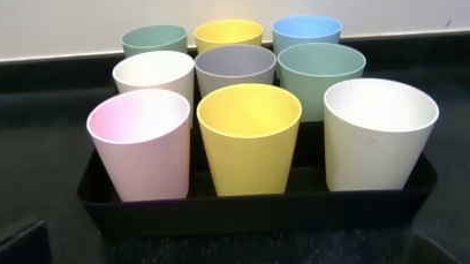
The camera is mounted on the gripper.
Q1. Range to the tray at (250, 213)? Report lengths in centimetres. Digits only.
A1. 27.2

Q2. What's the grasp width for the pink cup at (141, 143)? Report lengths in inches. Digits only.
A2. 2.6

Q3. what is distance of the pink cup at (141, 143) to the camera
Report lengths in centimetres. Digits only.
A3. 24.2

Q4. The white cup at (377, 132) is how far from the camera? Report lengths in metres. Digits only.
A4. 0.236

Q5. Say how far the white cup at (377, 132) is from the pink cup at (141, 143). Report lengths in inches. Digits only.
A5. 5.9

